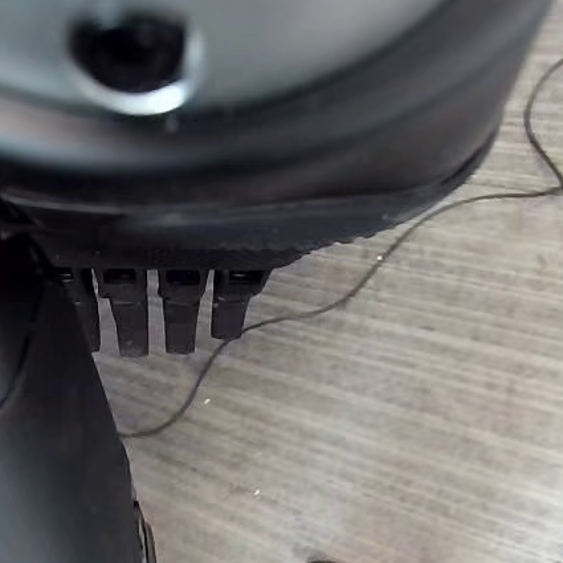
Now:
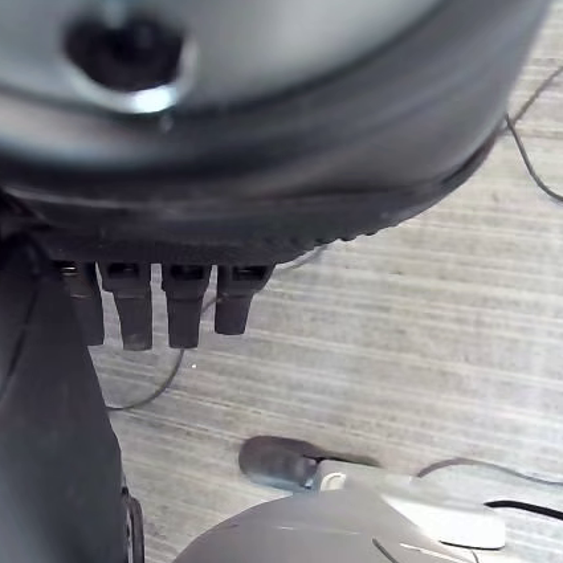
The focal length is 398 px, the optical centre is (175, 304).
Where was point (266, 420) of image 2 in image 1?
[276, 464]
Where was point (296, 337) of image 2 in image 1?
[313, 383]
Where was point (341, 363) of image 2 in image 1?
[358, 416]
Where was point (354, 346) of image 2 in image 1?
[373, 400]
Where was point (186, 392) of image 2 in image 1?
[197, 427]
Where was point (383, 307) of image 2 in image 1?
[408, 363]
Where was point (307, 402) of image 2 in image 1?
[320, 451]
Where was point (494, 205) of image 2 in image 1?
[540, 268]
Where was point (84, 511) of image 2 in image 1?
on the gripper
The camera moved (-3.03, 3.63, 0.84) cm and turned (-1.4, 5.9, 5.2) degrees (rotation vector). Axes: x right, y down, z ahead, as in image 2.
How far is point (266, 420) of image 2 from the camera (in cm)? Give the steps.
Same point in image 1: (276, 464)
Lens distortion: small
With the camera's turn undone = (276, 464) rotated by (1.4, -5.9, -5.2) degrees = (246, 442)
Parallax in y = 442 - 420 = 22 px
Pixels from centre = 442 - 304 = 138 px
Depth = (focal length * move down - pixels from centre * move ahead) / parallax = (398 * 3.63 - 138 * 0.84) / 22 = (1444.74 - 115.92) / 22 = 1328.82 / 22 = 60.4 cm
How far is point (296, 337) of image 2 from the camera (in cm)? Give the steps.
Same point in image 1: (313, 383)
Lens distortion: small
With the camera's turn undone = (313, 383) rotated by (1.4, -5.9, -5.2) degrees = (274, 360)
Parallax in y = 360 - 337 = 23 px
Pixels from centre = 360 - 304 = 56 px
Depth = (focal length * move down - pixels from centre * move ahead) / parallax = (398 * 3.63 - 56 * 0.84) / 23 = (1444.74 - 47.04) / 23 = 1397.7 / 23 = 60.8 cm
